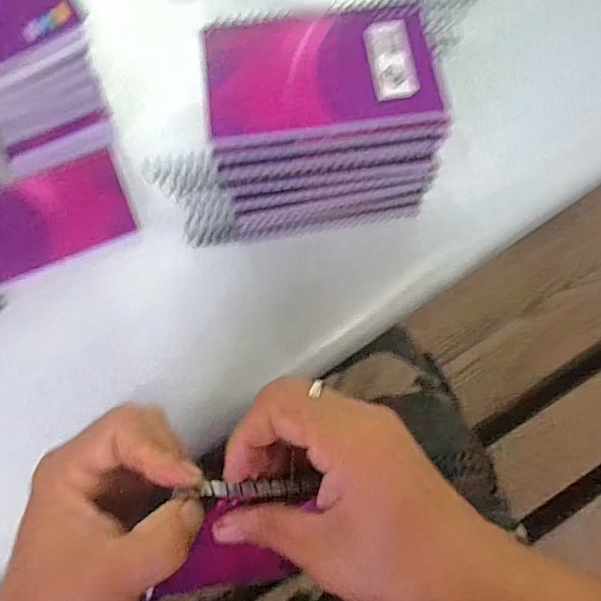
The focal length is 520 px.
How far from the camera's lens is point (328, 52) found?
29.3 cm

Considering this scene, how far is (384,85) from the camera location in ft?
0.936

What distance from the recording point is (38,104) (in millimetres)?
343

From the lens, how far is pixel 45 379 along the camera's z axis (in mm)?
340

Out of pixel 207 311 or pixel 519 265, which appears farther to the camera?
pixel 519 265

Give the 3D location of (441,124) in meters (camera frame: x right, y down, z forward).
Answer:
(0.075, -0.097, 0.286)

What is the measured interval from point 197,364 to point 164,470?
0.458ft

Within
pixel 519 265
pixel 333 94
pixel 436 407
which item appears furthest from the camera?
pixel 519 265

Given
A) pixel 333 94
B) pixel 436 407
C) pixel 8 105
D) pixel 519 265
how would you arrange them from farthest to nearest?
pixel 519 265 → pixel 436 407 → pixel 8 105 → pixel 333 94

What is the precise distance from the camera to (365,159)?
0.299 meters

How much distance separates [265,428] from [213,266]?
179mm

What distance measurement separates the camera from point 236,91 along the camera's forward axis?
0.932 ft

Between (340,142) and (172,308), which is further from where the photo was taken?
(172,308)

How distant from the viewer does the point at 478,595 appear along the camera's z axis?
0.196 meters

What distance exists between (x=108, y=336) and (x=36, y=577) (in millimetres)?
175

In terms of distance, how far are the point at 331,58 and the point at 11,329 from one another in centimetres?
27.7

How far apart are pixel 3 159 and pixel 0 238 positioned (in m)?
0.058

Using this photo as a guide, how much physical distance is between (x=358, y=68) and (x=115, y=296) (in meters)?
0.217

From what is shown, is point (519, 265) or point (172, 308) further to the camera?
point (519, 265)

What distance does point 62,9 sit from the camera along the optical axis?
323 millimetres

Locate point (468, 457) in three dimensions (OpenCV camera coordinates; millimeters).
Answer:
(147, 139, 478)

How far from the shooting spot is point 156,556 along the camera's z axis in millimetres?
196

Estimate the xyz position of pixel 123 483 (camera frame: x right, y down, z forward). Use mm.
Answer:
(-79, 80, 224)
